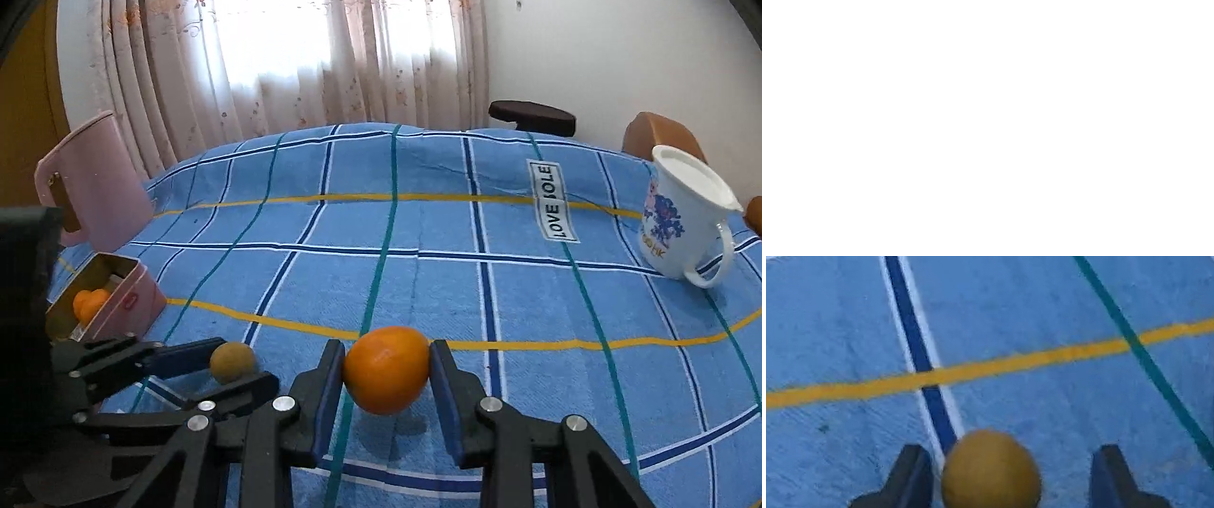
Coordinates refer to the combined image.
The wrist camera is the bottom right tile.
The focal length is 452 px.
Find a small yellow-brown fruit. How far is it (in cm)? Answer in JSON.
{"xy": [992, 482], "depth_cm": 10.6}
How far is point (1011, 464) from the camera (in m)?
0.109
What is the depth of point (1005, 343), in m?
0.157
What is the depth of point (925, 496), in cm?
10.9
